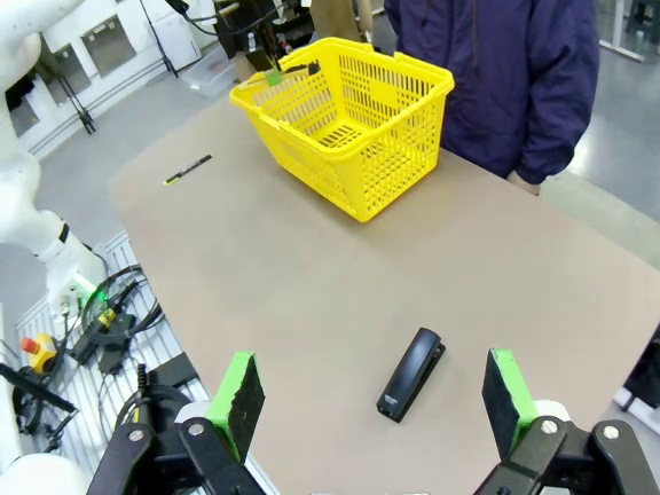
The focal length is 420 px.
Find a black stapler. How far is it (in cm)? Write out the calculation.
Pixel: (418, 362)
Edges: (386, 415), (435, 333)
Apparent size = √((435 − 386)² + (415 − 333)²) = 96 px
Actual size ≈ 11.5 cm
Depth = focal length × actual size ÷ apparent size = 420 × 11.5 ÷ 96 = 50.3 cm
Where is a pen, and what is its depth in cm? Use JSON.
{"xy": [177, 177], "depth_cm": 92.0}
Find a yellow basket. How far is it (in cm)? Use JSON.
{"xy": [372, 139], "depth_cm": 55.6}
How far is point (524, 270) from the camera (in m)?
0.585
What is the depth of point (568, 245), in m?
0.596
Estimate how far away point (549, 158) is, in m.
0.717
